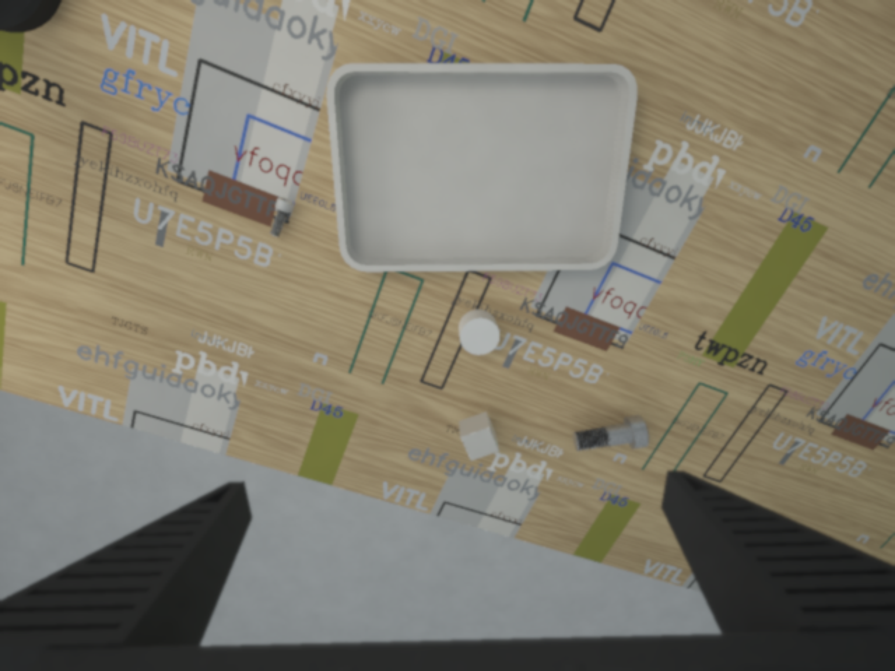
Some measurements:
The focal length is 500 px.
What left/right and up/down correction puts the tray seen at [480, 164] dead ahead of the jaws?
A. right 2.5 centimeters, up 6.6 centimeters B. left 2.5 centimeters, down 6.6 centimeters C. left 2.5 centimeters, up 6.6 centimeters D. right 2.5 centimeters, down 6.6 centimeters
A.
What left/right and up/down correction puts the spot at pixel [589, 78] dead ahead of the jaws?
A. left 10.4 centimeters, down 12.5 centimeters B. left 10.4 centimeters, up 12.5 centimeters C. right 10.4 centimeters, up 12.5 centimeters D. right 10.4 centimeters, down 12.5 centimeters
C.
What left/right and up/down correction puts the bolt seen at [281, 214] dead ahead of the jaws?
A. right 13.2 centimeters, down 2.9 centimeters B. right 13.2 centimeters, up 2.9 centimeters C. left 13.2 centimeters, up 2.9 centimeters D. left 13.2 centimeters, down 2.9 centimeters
C.
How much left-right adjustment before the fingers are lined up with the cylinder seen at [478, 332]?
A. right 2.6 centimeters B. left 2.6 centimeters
A.
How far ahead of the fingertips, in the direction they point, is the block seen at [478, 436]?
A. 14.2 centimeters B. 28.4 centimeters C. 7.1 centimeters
B.
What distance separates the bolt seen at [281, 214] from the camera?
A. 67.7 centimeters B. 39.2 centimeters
B.
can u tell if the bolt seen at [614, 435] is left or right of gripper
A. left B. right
B.
